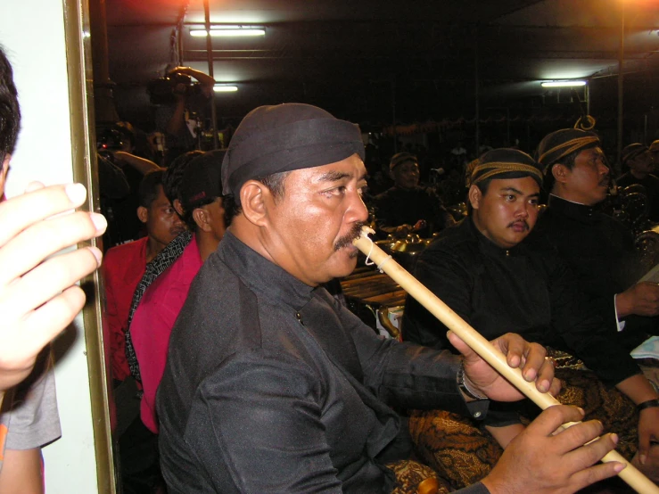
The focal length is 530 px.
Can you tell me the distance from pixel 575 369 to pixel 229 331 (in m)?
2.14

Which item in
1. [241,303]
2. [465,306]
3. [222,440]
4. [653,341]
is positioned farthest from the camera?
[653,341]

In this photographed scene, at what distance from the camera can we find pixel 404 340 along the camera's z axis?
277cm

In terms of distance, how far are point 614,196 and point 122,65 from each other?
6.14 metres

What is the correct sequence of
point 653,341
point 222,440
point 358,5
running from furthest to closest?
point 358,5 → point 653,341 → point 222,440

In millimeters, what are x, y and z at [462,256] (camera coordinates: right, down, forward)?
(657, 46, 2613)

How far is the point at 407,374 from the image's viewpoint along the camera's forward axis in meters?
1.79

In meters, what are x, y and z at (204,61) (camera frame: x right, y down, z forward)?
(-2.26, -3.37, 9.57)

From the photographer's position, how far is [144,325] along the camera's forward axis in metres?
2.30

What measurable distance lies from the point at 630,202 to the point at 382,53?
6.55 metres

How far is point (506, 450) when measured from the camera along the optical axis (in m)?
1.28

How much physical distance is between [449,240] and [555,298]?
0.63m

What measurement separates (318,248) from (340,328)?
38 centimetres

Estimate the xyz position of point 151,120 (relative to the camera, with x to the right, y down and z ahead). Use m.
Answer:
(-2.34, -1.65, 6.93)

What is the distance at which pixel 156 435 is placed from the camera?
2.60 meters

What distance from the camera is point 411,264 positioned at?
3.69 metres

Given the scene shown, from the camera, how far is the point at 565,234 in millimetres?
3219

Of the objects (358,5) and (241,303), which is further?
(358,5)

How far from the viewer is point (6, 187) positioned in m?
1.21

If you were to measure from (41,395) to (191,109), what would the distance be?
4646mm

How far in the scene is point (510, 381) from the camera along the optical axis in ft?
4.77

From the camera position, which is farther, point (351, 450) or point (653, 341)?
point (653, 341)

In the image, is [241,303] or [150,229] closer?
[241,303]
